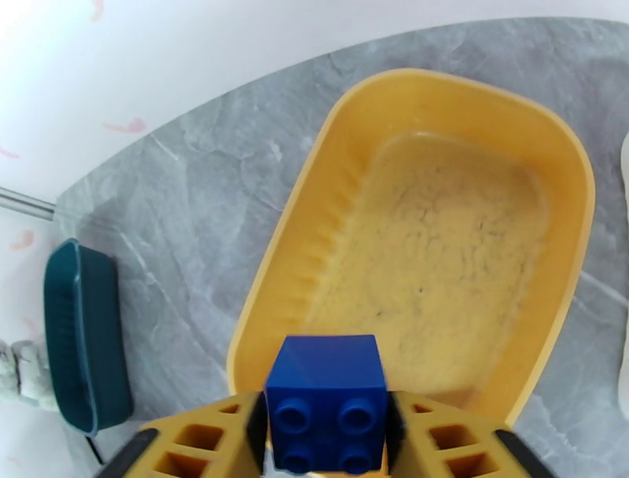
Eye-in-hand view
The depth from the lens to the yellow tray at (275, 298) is 20.5 centimetres.
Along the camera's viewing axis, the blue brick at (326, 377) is 8.4 centimetres out.
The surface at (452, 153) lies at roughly 21.7 centimetres from the camera.
